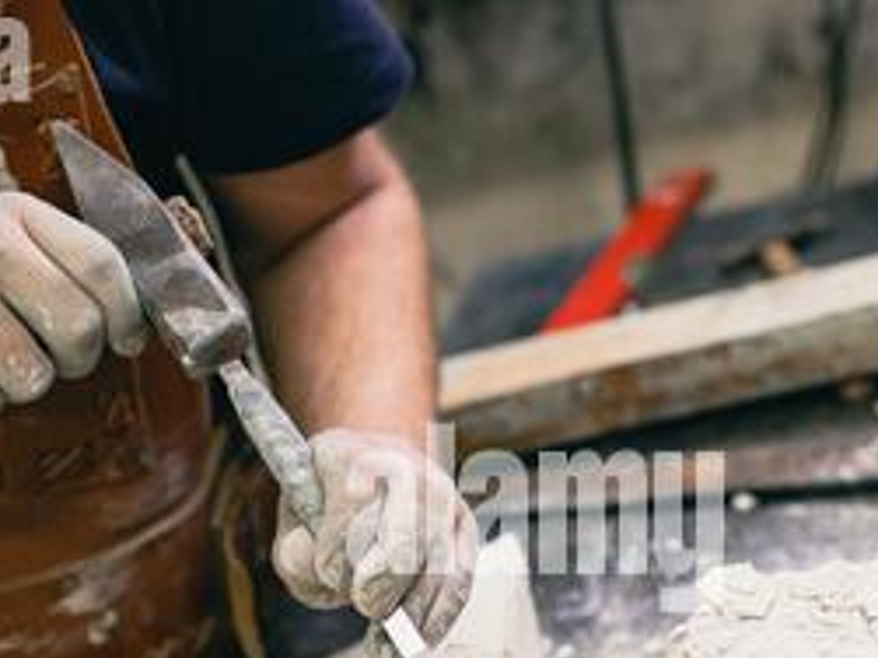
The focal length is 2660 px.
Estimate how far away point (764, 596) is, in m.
1.164
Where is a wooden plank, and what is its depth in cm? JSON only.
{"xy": [820, 323], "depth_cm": 150.4}
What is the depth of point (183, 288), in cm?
115.9
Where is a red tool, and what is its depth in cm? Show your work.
Pixel: (631, 250)
Edge pixels: (543, 334), (704, 169)
Size in the image = sqrt((704 - 543)^2 + (334 - 169)^2) = 231 px
Physical size ≈ 16.0 cm
Depth = focal length * physical size / size in the image = 2660 * 16.0 / 231 = 184.2 cm
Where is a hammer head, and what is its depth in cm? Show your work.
Pixel: (155, 257)
Edge pixels: (57, 124), (229, 362)
Size in the image = sqrt((229 - 57)^2 + (362 - 124)^2) = 294 px
Physical size ≈ 12.8 cm
Depth = focal length * physical size / size in the image = 2660 * 12.8 / 294 = 115.8 cm
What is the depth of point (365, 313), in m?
1.415
